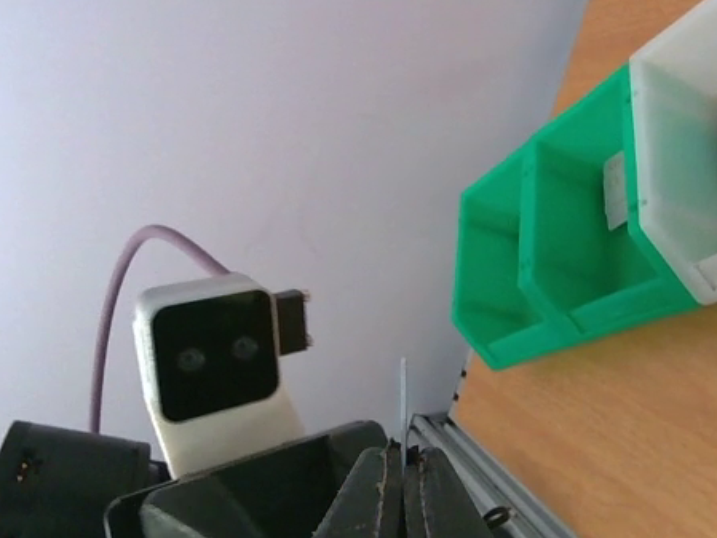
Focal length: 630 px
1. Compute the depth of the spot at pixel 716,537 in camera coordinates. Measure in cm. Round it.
37
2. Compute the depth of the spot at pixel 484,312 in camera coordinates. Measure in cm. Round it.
60
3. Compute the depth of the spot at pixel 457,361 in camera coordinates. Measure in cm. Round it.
78
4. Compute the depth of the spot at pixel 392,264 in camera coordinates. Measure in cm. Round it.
73
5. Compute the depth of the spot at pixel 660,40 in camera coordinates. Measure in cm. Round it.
41
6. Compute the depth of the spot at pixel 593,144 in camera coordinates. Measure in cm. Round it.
52
